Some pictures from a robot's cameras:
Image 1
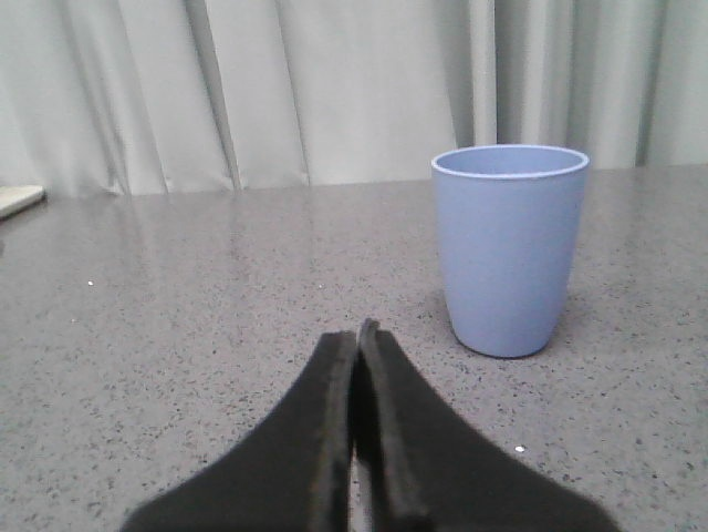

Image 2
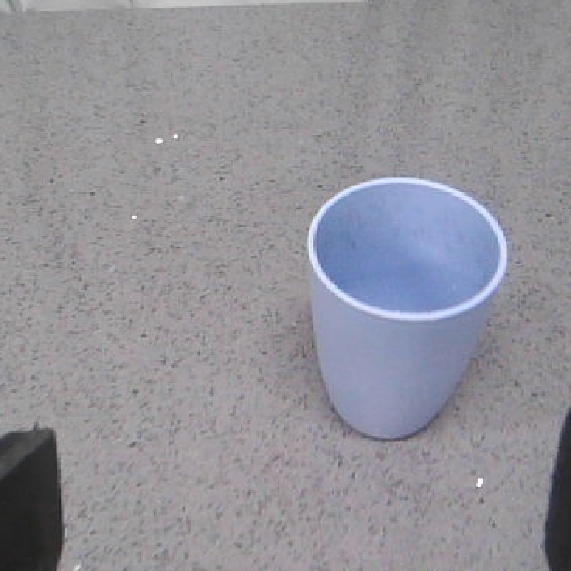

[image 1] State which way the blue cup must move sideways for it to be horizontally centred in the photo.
left
